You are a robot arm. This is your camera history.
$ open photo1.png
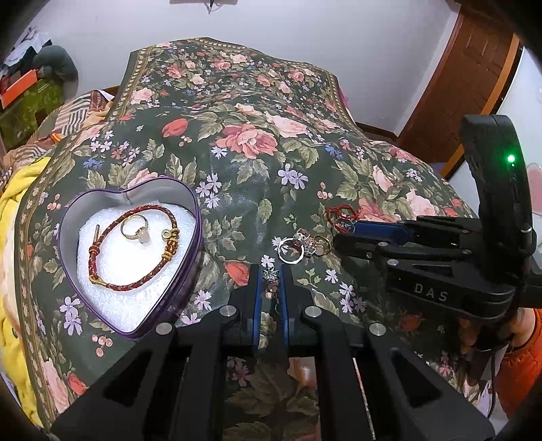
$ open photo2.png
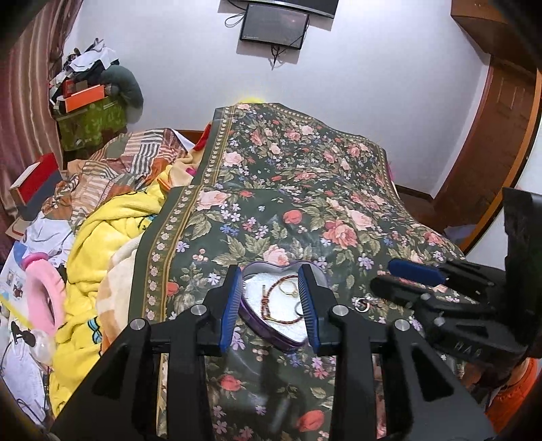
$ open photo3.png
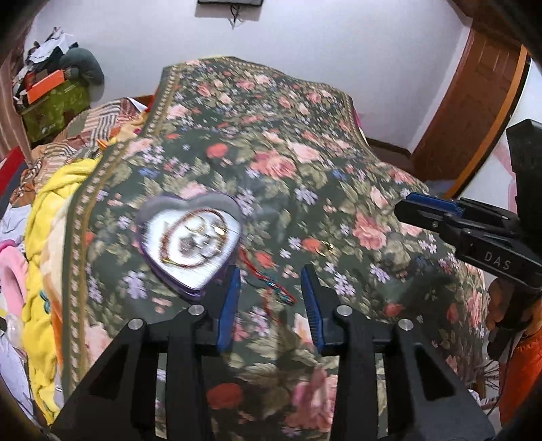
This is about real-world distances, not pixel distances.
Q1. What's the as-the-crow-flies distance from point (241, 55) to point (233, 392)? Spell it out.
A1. Sixty-two inches

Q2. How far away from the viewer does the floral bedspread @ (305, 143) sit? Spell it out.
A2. Thirteen inches

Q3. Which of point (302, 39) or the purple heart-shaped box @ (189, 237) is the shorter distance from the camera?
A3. The purple heart-shaped box @ (189, 237)

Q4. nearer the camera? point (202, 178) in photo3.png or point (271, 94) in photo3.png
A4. Point (202, 178) in photo3.png

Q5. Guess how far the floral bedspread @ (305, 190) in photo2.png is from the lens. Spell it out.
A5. Sixteen inches

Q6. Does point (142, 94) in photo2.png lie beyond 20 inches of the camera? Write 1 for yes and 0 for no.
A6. 1

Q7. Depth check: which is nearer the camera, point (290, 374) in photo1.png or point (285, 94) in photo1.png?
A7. Point (290, 374) in photo1.png

